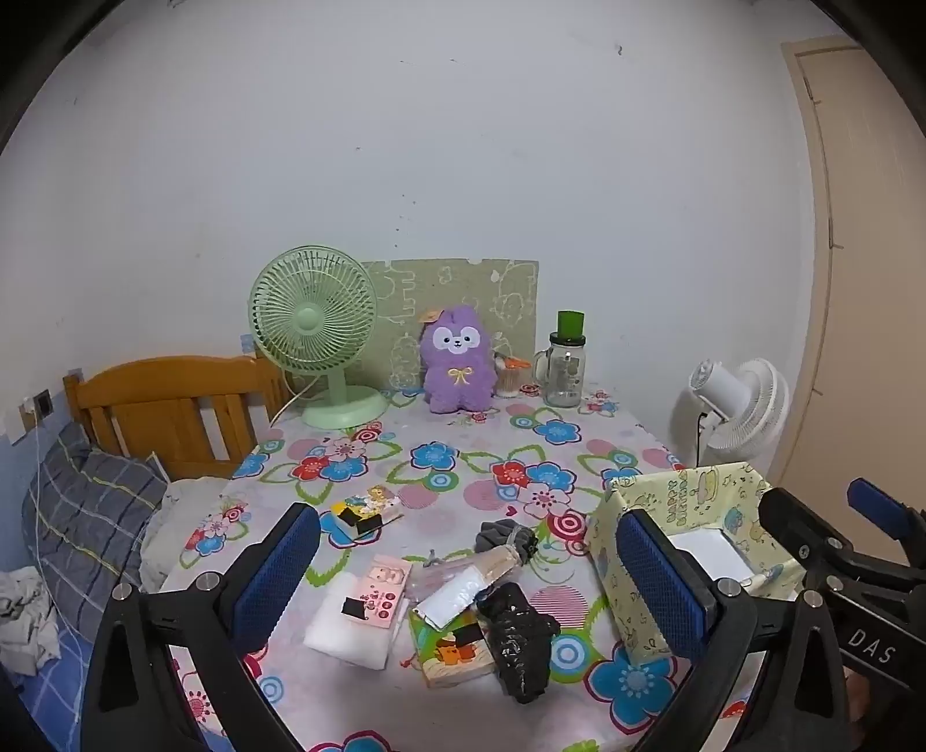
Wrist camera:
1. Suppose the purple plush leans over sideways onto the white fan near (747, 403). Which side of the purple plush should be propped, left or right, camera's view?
right
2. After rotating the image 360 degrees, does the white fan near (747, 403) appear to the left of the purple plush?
no
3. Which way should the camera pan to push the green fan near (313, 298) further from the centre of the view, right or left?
right
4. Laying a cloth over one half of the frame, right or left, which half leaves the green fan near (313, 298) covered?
left
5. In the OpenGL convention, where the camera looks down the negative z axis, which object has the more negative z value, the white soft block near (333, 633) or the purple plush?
the purple plush
